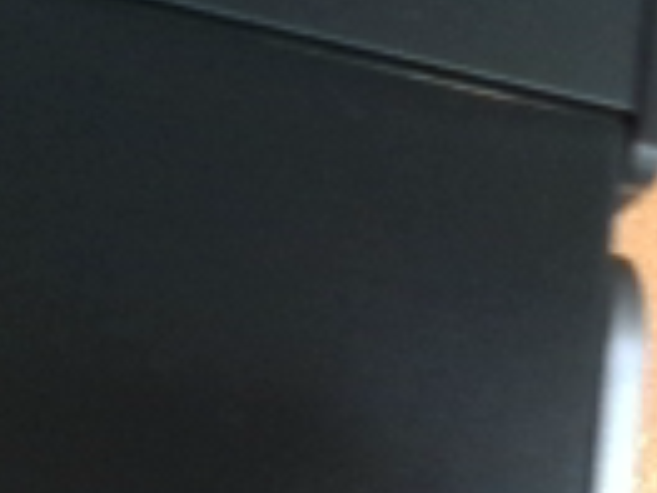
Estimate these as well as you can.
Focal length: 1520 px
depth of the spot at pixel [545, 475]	0.172 metres
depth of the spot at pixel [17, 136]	0.172 metres
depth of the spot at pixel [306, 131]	0.178 metres
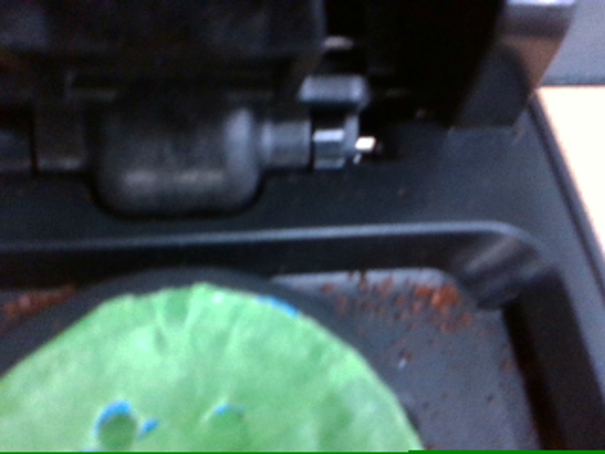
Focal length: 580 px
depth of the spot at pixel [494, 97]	0.087 metres
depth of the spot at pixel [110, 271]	0.079 metres
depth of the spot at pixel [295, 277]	0.086 metres
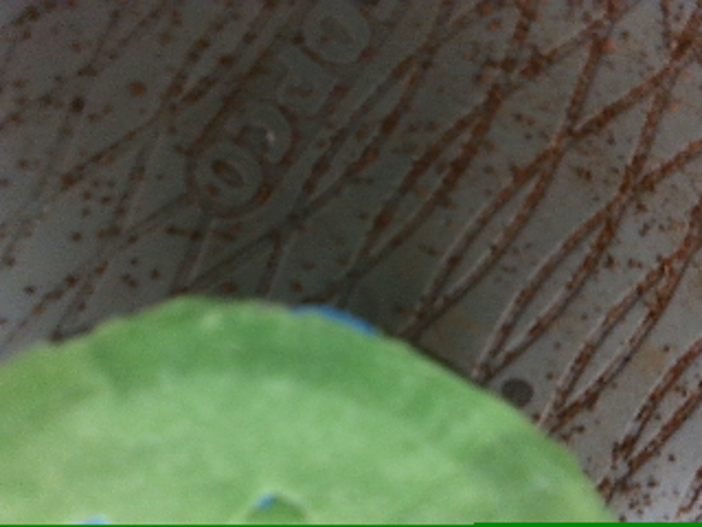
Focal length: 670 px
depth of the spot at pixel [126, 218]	0.081 metres
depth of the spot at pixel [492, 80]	0.082 metres
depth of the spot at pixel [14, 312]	0.080 metres
